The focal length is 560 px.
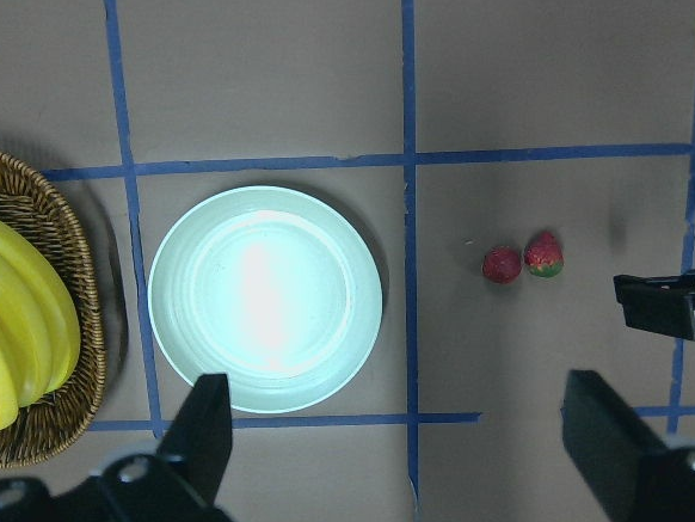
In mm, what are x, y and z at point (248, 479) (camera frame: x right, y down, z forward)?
(-94, 208, 535)

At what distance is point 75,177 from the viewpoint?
0.477 metres

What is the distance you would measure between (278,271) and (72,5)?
0.889 feet

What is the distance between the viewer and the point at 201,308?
491mm

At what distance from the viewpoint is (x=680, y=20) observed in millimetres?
437

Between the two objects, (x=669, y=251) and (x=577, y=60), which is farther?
(x=669, y=251)

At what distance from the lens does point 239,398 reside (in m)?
0.497

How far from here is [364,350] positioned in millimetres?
482

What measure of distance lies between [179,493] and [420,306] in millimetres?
409

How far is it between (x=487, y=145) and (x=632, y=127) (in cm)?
11.9

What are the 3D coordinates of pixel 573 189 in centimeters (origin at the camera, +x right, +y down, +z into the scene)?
(19.1, -6.0, 46.8)

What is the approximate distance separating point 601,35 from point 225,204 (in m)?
0.333

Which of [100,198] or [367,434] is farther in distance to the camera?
[367,434]

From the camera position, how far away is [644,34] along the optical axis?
440mm

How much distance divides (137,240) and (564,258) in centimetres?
37.0

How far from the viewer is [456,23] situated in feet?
1.449

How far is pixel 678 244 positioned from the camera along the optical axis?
475 mm

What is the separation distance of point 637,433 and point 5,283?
0.443 m

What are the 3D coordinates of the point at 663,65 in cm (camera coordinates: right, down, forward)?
(25.5, -15.8, 44.4)

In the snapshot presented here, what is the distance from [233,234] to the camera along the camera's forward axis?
475 millimetres
